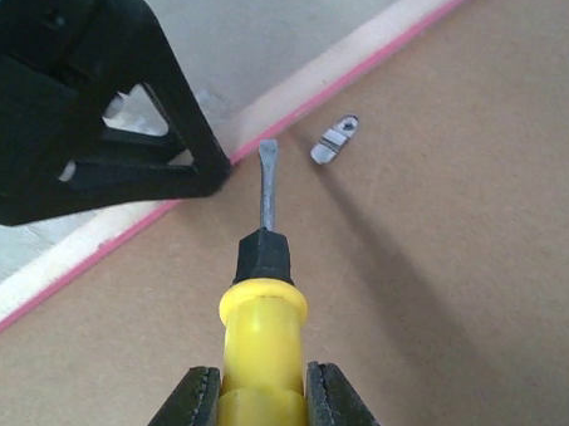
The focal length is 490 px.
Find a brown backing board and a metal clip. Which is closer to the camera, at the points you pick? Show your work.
Brown backing board: pixel (461, 302), depth ≈ 14.8 cm
Metal clip: pixel (334, 141), depth ≈ 17.7 cm
Compare the depths: 14.8 < 17.7
Closer to the camera: brown backing board
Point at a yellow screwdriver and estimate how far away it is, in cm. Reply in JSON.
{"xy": [260, 326], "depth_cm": 9.4}
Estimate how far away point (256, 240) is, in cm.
11.4
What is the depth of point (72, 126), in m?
0.116
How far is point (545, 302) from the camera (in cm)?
14.3
